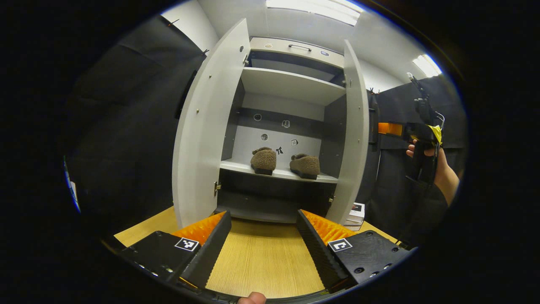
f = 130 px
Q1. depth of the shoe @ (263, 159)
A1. Roughly 41 cm.

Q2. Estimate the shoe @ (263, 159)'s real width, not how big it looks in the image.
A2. Roughly 8 cm.

